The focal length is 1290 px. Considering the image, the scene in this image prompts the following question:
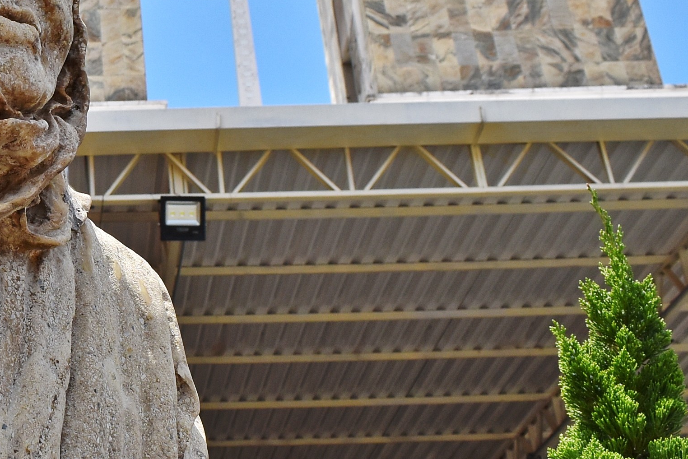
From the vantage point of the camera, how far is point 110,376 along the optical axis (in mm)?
1958

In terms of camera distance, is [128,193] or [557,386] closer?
[128,193]

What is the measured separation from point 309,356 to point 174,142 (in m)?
4.28

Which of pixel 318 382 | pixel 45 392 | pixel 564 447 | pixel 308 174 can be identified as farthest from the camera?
pixel 318 382

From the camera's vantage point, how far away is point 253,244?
1160 centimetres

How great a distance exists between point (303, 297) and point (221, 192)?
292 cm

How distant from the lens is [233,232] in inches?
446

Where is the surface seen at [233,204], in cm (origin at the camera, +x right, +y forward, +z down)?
(-89, 1041, -20)

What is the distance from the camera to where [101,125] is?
31.0ft

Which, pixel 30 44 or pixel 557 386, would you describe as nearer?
pixel 30 44

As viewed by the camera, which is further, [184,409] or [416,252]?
[416,252]

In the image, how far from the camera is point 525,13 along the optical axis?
1661 centimetres

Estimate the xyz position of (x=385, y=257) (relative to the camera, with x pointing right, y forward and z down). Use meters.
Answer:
(0.37, 11.92, 0.25)

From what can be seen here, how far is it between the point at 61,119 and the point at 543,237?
1030 cm

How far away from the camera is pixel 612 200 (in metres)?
11.2

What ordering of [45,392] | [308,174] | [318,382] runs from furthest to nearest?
[318,382] > [308,174] > [45,392]

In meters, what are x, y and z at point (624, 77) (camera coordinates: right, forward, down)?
(3.40, 16.37, -1.87)

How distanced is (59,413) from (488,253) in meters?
10.5

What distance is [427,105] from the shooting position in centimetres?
1004

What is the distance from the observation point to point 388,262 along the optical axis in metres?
11.9

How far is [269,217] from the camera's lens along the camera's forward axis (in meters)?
10.4

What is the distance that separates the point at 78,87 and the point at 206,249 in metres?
9.38

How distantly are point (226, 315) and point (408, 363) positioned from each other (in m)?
2.47
